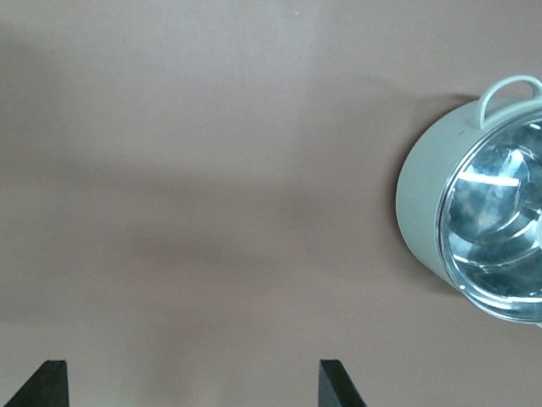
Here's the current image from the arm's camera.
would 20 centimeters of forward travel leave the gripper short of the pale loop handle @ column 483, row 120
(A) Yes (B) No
(A) Yes
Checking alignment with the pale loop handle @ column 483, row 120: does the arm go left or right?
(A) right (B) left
(A) right
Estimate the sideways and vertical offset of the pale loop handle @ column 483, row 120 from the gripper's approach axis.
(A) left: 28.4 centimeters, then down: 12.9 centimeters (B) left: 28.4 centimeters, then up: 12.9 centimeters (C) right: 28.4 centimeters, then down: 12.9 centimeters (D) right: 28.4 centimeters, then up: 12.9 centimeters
(D) right: 28.4 centimeters, then up: 12.9 centimeters
